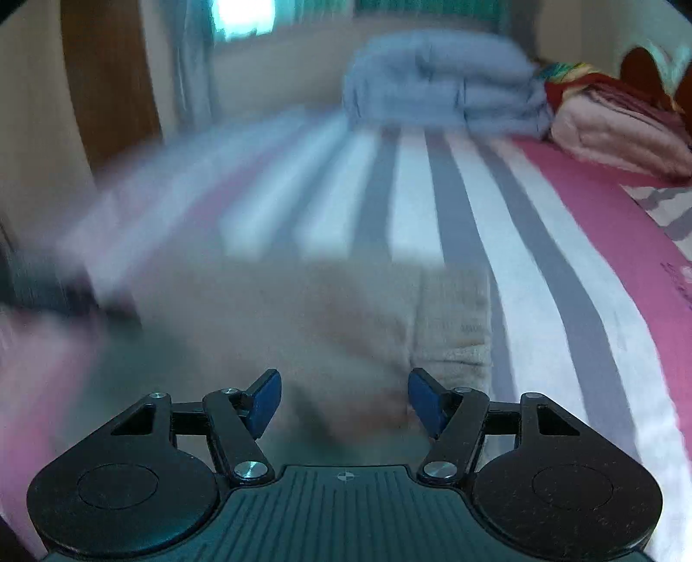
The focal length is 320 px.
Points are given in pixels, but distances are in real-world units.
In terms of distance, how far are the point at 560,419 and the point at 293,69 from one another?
1.76 meters

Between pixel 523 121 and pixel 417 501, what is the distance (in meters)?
0.88

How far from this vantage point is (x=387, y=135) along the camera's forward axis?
67.2 cm

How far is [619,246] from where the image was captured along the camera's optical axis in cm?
31.7

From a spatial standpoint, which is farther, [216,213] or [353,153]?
[353,153]

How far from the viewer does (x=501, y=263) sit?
307 millimetres

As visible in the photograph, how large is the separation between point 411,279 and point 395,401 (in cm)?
12.6

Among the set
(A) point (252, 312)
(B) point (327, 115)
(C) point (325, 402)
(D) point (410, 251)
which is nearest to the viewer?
(C) point (325, 402)

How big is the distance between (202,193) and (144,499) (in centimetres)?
57.4

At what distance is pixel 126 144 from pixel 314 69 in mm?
1362

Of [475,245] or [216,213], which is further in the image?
[216,213]

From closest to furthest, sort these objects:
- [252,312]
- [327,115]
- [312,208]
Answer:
1. [252,312]
2. [312,208]
3. [327,115]

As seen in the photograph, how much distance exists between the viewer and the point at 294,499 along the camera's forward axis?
50mm

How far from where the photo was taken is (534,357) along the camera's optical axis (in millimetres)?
219

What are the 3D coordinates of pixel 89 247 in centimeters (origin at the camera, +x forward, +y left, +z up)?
(41.4, 44.3, 9.1)

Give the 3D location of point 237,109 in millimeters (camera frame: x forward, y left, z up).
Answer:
(1459, 605, 1044)

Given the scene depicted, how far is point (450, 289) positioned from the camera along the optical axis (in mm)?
278

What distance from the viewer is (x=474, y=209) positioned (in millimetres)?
393

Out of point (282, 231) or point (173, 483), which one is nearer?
point (173, 483)

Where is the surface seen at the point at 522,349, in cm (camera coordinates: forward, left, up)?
(22.6, -13.7, -3.7)

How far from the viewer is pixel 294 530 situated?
4.2 centimetres

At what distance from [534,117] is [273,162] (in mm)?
652

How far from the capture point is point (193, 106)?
1359 millimetres
